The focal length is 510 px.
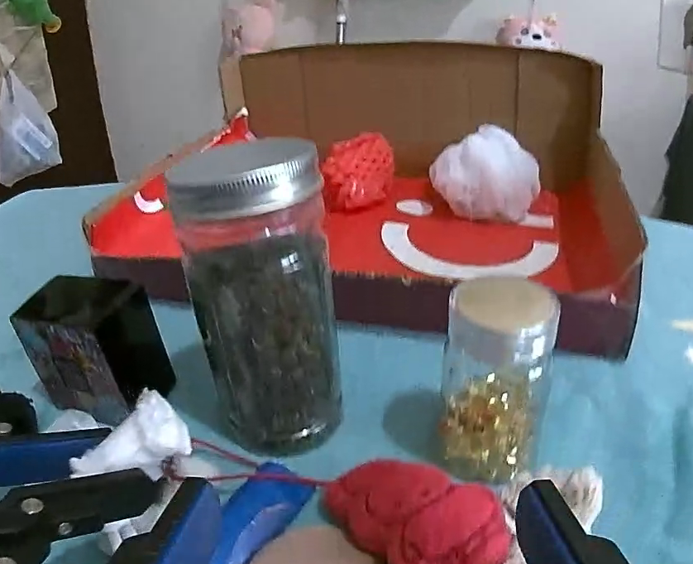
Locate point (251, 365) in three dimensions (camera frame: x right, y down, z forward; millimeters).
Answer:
(-37, 32, 192)

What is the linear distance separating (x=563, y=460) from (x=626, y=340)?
0.09m

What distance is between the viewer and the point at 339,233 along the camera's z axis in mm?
399

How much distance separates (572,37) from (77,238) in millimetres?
1188

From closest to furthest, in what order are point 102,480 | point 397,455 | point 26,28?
point 102,480 → point 397,455 → point 26,28

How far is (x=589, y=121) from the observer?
41.8 centimetres

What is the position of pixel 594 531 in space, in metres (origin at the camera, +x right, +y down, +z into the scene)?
(0.098, 0.095, 0.166)

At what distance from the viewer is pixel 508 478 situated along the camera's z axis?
193 millimetres

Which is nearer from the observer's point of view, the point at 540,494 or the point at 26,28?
the point at 540,494

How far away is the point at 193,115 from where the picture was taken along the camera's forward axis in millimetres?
1558

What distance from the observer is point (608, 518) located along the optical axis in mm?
170

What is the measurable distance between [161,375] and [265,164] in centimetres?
14.2

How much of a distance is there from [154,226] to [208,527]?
1.095 feet

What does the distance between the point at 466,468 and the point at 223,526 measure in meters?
0.10

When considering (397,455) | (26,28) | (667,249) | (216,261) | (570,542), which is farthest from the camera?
(26,28)

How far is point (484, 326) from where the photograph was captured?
164mm

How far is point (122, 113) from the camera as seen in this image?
163.9 centimetres

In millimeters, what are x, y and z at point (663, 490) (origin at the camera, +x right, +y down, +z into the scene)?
(138, 86, 177)

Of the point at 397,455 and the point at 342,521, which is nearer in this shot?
the point at 342,521

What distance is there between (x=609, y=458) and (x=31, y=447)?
23.9 cm

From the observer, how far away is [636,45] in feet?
3.41

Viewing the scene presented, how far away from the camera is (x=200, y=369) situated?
27.4 cm

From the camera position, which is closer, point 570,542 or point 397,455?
point 570,542
